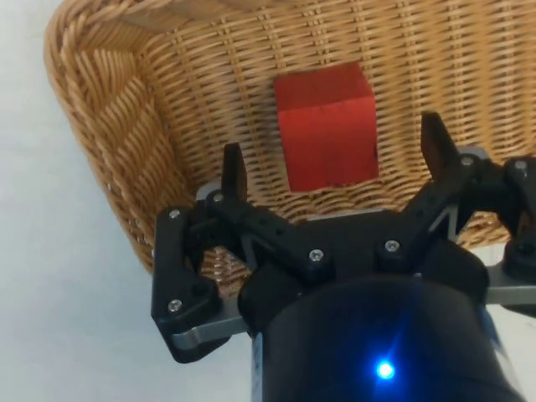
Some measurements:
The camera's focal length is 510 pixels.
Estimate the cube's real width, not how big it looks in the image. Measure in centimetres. 4.8 cm.
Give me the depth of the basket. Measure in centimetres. 26.3 cm.
